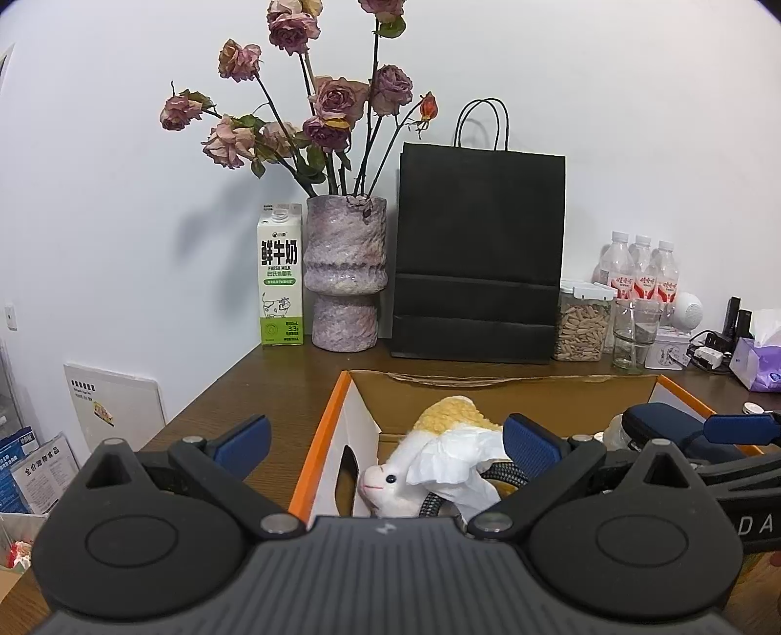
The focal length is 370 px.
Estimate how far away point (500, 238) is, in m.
0.508
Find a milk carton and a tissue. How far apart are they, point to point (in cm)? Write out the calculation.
Milk carton: pixel (280, 279), depth: about 56.4 cm
Tissue: pixel (448, 466), depth: about 18.2 cm
Gap across the image: about 25.3 cm
Depth gap = 56.4 - 18.2 = 38.2 cm
Straight-line distance = sqrt(gap across the image^2 + depth gap^2) = sqrt(25.3^2 + 38.2^2) = 45.8 cm
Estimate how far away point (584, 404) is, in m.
0.316
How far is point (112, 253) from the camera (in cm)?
68.4
